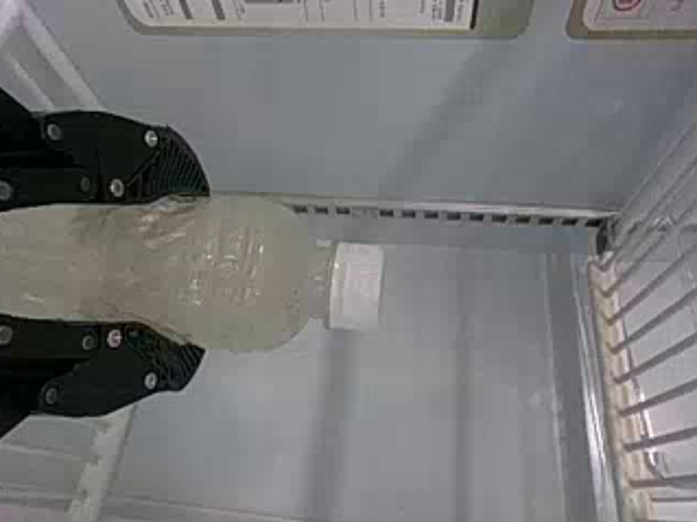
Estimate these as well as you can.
Query: From this vantage point, how far off is the spot at pixel x=667, y=483?
Result: 199 mm
Query: The spot at pixel x=263, y=79 or the spot at pixel x=302, y=481: which one is nearer the camera?
Result: the spot at pixel x=263, y=79
Query: Let me know whether the spot at pixel x=53, y=426 is farther from the camera than 460 mm.
Result: no
Query: Camera-to-spot at pixel x=42, y=457 range?
Result: 236 mm
Query: How far off is the spot at pixel x=215, y=151 from whoever took this picture?
Result: 274 mm
Query: What's the distance to the spot at pixel x=147, y=42 from the camera position?
Result: 211 mm
Query: Let me check the distance from the spot at pixel x=302, y=481 to the spot at pixel x=53, y=426.
Result: 132 mm
